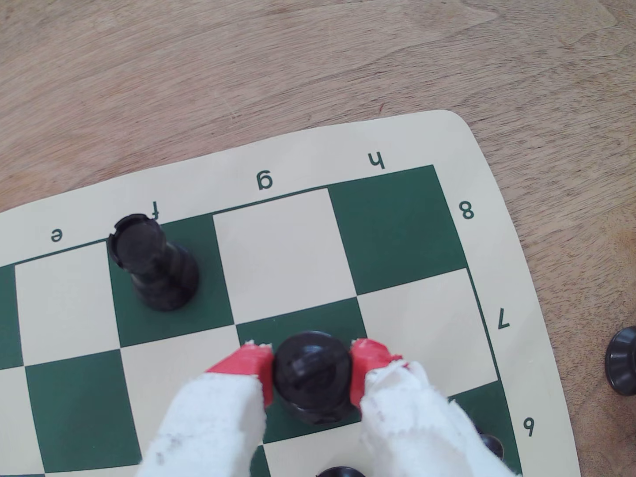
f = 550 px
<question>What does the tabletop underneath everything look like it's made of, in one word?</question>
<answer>Wood</answer>
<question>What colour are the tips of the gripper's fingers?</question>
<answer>Red or pinkish red</answer>
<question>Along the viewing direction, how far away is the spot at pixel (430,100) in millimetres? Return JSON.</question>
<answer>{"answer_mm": 191}</answer>
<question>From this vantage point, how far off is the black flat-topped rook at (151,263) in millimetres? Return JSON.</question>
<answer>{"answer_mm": 138}</answer>
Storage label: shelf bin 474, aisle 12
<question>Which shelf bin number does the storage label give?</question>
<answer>The label gives shelf bin 474.</answer>
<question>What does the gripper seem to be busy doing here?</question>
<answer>Moving a chess piece</answer>
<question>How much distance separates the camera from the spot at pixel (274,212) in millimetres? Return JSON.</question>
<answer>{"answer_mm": 173}</answer>
